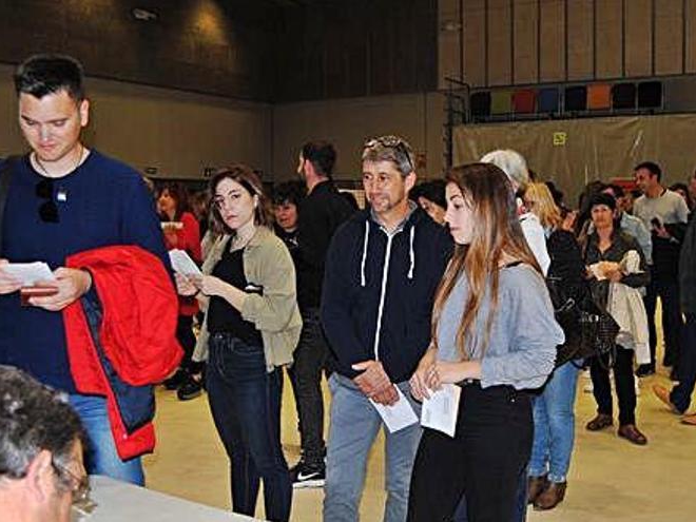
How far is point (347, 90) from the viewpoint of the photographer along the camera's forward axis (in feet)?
66.0

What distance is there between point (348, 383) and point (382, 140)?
878 millimetres

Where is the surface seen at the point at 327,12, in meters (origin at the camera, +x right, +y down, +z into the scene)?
(-0.44, -5.36, 20.35)

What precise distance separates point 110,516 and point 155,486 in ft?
10.5

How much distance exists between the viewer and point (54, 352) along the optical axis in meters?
2.38

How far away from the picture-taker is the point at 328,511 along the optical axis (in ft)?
10.8

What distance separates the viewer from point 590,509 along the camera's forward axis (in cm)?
475

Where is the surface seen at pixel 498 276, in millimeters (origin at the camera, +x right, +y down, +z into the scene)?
(455, 48, 2858)

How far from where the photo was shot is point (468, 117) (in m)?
18.7

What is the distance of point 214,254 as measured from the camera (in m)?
4.01

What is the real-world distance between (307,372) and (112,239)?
3.02 meters

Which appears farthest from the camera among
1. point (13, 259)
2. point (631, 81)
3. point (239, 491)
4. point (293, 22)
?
point (293, 22)

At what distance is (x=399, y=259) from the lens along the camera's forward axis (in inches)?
130

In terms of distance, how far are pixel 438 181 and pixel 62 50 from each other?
13.3m

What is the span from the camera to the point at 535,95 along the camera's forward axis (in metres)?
17.9

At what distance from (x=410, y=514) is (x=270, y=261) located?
1290 millimetres

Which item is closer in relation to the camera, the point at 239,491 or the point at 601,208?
the point at 239,491

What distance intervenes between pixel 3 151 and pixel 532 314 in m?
14.2

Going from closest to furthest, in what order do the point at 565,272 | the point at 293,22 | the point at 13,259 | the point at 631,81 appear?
1. the point at 13,259
2. the point at 565,272
3. the point at 631,81
4. the point at 293,22

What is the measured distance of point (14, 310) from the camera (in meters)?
2.42

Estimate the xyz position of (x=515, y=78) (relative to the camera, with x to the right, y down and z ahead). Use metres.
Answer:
(3.21, -3.50, 18.12)

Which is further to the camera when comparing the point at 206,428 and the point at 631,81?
the point at 631,81

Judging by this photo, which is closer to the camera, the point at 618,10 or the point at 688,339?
the point at 688,339
